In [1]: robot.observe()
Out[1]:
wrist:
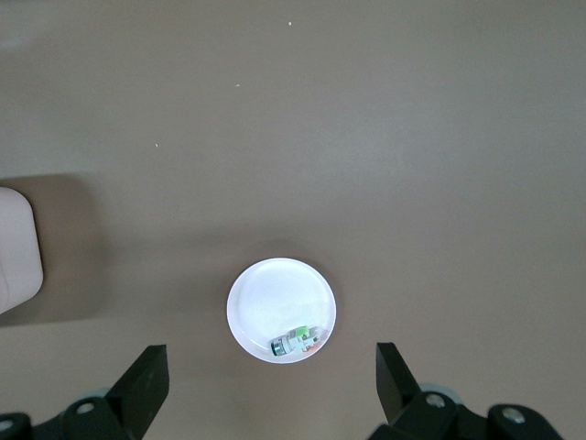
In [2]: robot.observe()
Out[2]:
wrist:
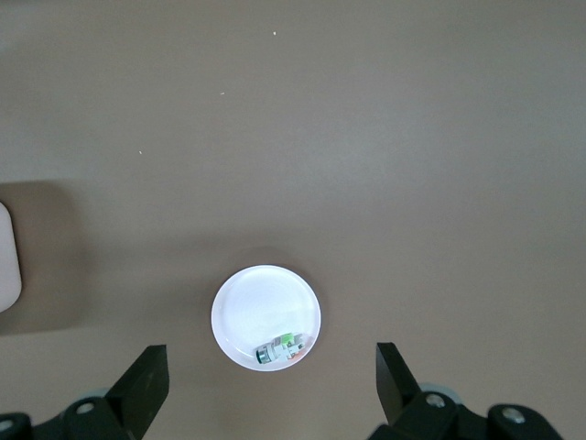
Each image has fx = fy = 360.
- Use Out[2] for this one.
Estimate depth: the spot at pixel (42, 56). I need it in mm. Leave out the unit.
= 565
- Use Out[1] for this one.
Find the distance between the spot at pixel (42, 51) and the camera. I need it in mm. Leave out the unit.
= 573
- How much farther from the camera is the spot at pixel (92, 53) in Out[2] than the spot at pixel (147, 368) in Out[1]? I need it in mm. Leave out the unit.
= 436
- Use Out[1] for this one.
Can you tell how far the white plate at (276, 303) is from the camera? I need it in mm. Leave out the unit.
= 603
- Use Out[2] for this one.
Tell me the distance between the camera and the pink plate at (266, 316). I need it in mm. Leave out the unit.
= 602
